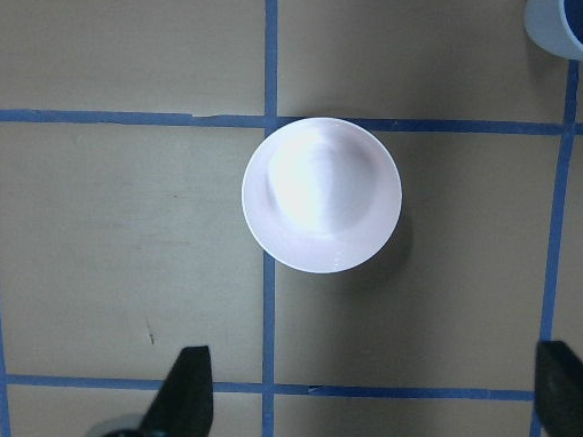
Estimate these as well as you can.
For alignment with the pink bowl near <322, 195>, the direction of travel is left.
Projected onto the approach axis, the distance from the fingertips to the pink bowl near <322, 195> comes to 28 centimeters.
